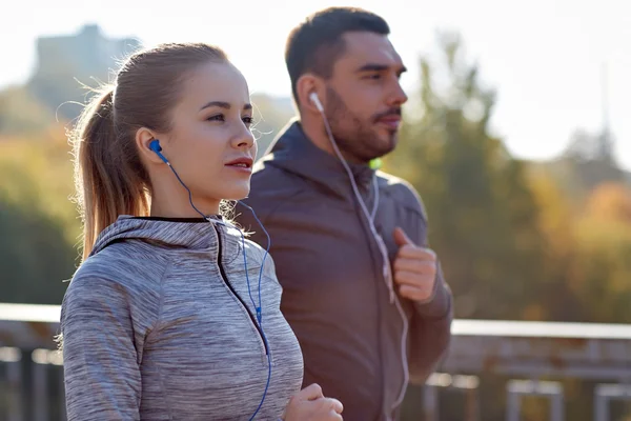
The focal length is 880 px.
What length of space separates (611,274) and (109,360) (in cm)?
2865

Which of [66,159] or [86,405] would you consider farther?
[66,159]

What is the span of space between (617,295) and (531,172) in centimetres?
448

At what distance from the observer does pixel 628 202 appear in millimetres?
42438

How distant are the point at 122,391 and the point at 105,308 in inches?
5.3

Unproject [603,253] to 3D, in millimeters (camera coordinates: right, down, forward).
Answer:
(9523, 1410, 29031)

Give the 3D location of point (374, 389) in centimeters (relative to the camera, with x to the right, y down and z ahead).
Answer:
(16, 49, 238)

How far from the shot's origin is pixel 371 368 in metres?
2.38

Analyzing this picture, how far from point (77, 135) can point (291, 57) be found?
3.41ft

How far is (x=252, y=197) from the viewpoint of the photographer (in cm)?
246

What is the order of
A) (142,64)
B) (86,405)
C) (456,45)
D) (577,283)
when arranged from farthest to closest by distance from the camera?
(577,283), (456,45), (142,64), (86,405)

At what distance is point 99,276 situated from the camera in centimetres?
144

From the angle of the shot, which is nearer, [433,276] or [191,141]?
[191,141]

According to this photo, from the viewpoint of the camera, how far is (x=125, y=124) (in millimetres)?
1674

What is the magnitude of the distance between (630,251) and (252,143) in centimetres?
2899

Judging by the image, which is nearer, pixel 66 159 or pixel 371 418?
pixel 371 418

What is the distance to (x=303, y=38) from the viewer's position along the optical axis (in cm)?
267

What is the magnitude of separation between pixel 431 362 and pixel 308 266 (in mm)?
519

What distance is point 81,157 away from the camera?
175 centimetres

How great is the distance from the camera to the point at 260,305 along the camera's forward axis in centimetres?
165

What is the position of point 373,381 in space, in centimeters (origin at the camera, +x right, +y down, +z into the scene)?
(16, 46, 238)

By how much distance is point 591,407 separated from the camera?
22.1m

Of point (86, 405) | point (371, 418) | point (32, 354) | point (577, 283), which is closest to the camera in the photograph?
point (86, 405)
